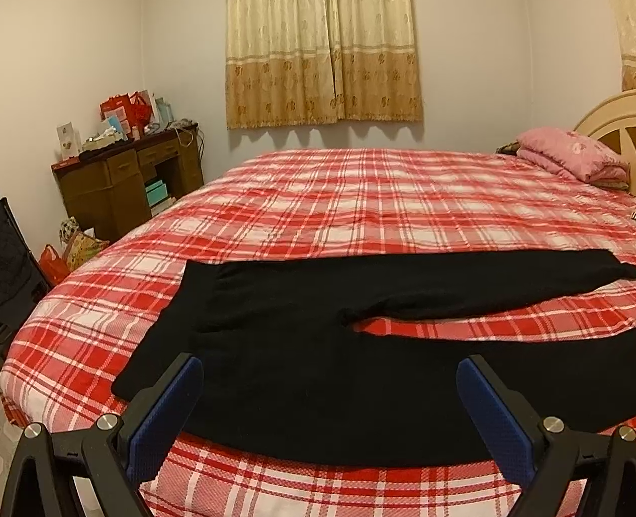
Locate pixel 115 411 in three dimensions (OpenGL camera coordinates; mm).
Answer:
(-204, -151, -232)

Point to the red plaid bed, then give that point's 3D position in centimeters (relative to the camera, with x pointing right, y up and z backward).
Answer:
(375,191), at (14.9, 17.4, -78.1)

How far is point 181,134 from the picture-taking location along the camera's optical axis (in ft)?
6.75

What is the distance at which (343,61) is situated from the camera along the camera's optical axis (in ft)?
6.11

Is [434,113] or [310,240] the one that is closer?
[310,240]

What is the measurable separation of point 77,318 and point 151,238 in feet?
0.84

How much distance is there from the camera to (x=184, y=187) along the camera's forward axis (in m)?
2.20

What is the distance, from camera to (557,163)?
38.98 inches

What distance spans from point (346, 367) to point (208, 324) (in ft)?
0.55

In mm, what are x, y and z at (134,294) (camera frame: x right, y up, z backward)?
(-270, -52, -396)

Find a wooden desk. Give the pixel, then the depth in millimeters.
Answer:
[124,171], 1522 millimeters

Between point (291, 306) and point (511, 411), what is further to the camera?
point (291, 306)

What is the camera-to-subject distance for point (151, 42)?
1.95 meters

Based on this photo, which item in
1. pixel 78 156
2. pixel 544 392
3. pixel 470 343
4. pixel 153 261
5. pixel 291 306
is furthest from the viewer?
pixel 78 156

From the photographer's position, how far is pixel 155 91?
217.3 centimetres

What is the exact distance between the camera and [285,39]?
72.16 inches

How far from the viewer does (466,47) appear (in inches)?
65.97

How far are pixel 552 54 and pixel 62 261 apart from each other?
341.4 cm

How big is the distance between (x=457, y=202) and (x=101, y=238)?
1921 mm
